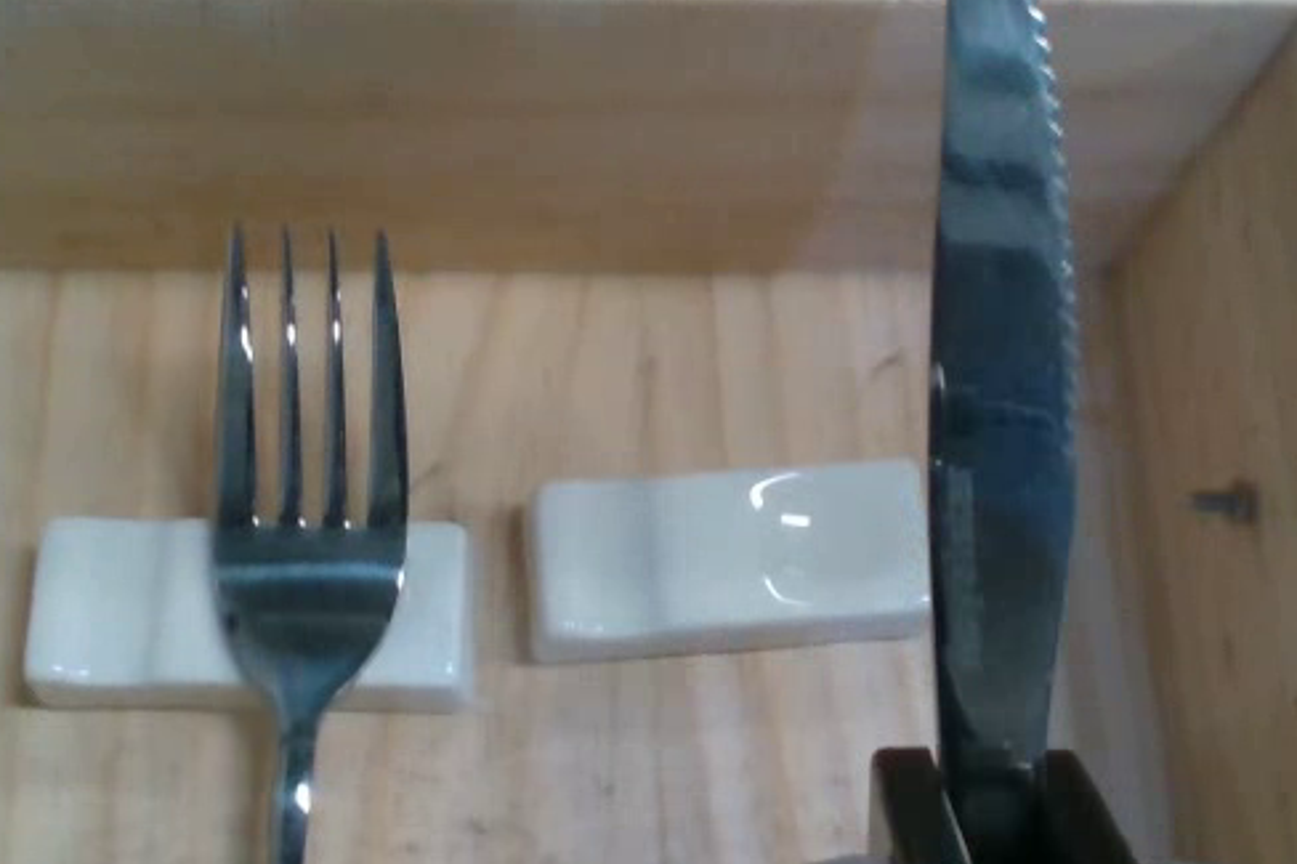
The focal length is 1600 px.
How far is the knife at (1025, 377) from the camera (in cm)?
17.0
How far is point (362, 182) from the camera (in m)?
0.303
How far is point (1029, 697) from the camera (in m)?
0.174
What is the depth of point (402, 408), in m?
0.305
